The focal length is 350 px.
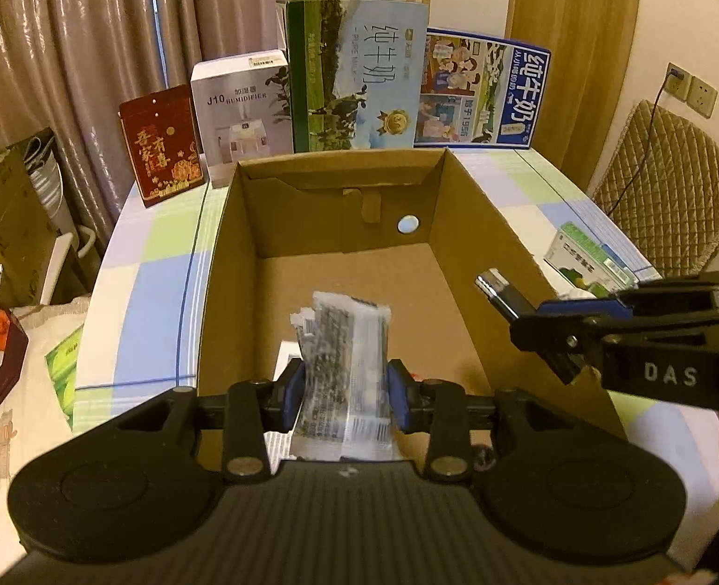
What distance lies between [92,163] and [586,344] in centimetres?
164.7

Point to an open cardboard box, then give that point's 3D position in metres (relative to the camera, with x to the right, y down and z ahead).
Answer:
(487, 218), at (0.107, -0.060, 0.271)

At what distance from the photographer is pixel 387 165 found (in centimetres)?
32.4

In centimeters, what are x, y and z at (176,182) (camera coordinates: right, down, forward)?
(-27.8, -16.6, 45.8)

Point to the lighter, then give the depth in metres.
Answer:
[499,291], 0.182 metres

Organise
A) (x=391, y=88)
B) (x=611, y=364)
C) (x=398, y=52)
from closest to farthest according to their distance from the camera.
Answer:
1. (x=611, y=364)
2. (x=398, y=52)
3. (x=391, y=88)

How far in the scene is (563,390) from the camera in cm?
19.3

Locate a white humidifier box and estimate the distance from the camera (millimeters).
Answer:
(242, 116), 417 millimeters

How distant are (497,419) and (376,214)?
303 millimetres

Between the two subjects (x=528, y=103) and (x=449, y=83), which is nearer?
(x=449, y=83)

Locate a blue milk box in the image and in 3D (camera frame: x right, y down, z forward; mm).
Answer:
[482, 88], at (222, -359, 517)

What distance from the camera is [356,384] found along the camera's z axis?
5.58 inches

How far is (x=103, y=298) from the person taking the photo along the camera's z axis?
34.0 cm

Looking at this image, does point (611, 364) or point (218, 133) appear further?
point (218, 133)

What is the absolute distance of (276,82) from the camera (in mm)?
397

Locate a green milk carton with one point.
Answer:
[356, 74]

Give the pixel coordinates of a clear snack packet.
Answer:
(344, 359)

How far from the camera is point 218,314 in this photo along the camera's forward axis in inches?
8.08

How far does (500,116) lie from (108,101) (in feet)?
4.521

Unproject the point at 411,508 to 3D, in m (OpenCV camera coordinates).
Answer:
(0.009, 0.037, 0.051)

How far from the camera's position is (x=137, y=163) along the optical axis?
1.312ft

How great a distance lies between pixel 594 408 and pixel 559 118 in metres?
0.848

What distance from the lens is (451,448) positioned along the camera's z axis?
0.068 metres
